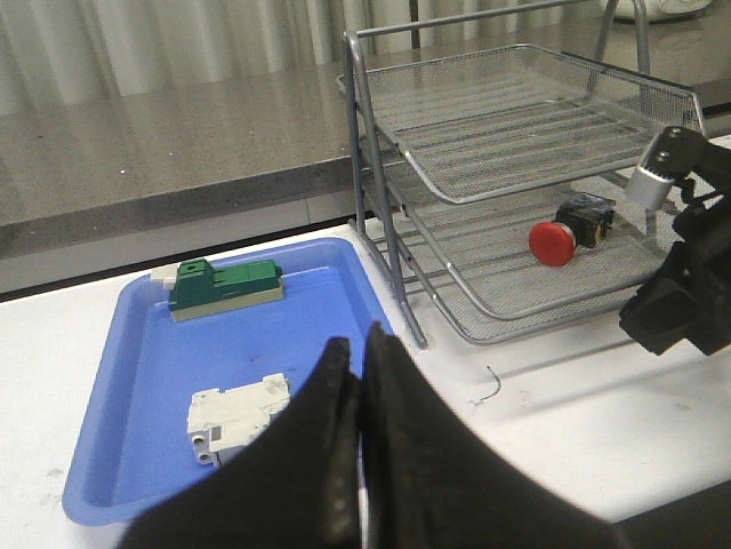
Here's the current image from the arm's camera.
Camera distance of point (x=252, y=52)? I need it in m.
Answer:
1.198 meters.
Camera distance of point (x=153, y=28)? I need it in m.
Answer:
1.129 meters.
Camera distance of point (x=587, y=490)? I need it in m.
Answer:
0.374 meters.
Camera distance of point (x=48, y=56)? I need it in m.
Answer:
1.107 meters.
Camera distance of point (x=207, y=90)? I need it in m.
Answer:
1.136 meters.
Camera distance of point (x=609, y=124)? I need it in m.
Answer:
0.530 meters.
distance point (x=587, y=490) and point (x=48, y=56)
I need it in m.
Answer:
1.190 meters.
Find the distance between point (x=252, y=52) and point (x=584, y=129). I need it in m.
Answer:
0.862 meters.
